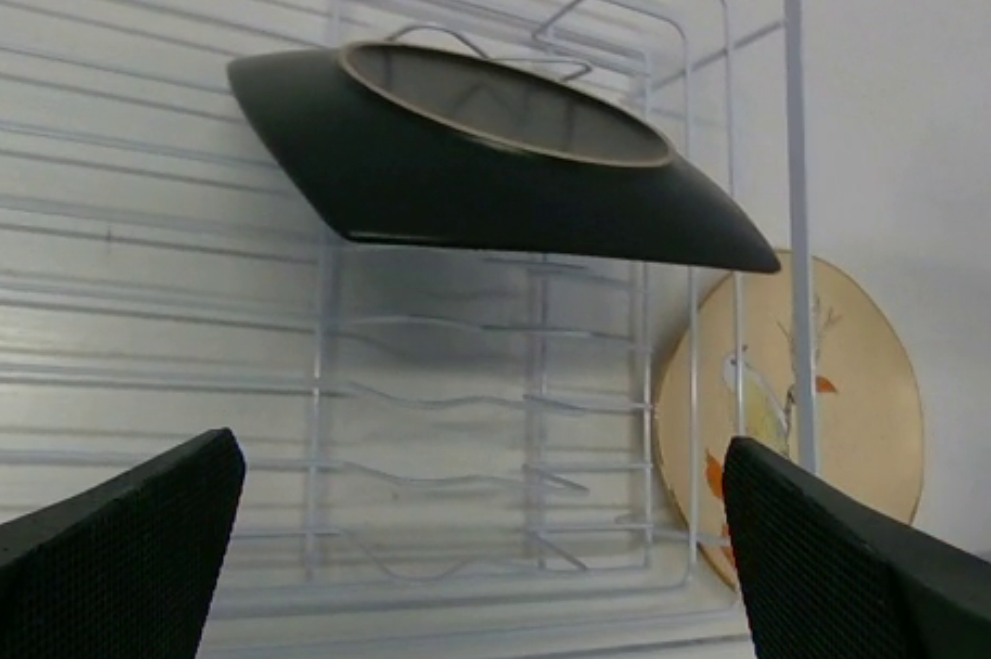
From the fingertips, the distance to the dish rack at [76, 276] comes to 9.8 in.
